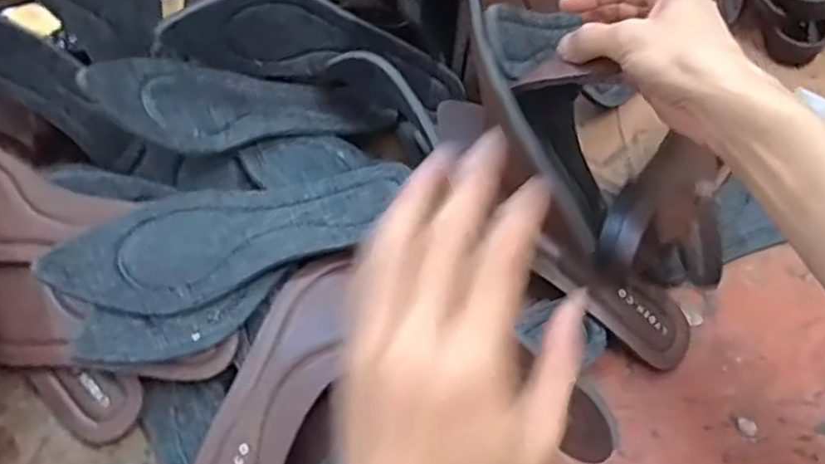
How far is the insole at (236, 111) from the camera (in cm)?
52.2
